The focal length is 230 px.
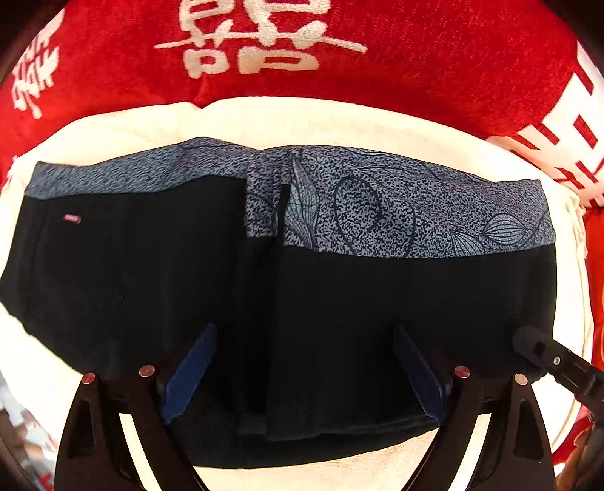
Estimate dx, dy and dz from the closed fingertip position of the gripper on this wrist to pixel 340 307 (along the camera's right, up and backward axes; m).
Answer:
(0.016, 0.012, 0.029)

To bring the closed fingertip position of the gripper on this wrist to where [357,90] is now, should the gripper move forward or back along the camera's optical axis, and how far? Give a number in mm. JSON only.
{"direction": "forward", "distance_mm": 35}

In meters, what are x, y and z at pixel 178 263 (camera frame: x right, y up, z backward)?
(-0.069, -0.004, -0.114)

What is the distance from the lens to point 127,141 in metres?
0.165

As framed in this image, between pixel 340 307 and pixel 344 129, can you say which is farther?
pixel 344 129

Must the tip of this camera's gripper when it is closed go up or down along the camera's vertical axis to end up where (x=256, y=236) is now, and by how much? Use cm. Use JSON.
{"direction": "up", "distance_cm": 4.4}

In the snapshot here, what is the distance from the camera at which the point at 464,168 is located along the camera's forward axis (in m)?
0.158

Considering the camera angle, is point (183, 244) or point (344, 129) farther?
point (344, 129)

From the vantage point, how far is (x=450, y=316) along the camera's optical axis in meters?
0.101

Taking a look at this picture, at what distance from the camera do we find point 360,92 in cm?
16.8

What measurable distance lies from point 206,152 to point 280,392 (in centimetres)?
14.3

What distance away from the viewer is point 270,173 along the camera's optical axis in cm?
11.8

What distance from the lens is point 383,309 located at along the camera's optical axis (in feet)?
0.338

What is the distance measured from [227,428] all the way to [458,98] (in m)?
0.304

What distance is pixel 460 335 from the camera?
3.87 inches

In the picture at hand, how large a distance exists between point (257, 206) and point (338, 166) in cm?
4.6

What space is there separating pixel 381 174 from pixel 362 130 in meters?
0.079

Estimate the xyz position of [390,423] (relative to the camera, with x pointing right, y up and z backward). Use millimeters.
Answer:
(43, -84, -87)

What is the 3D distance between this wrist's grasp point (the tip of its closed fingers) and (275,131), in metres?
0.143

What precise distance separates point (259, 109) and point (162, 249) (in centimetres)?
14.3

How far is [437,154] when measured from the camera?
16.0 centimetres

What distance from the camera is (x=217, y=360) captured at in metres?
0.102

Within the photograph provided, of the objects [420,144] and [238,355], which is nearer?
[238,355]

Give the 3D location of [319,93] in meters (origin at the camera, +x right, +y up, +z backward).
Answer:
(0.014, 0.150, -0.176)

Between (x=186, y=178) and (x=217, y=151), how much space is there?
2.6cm
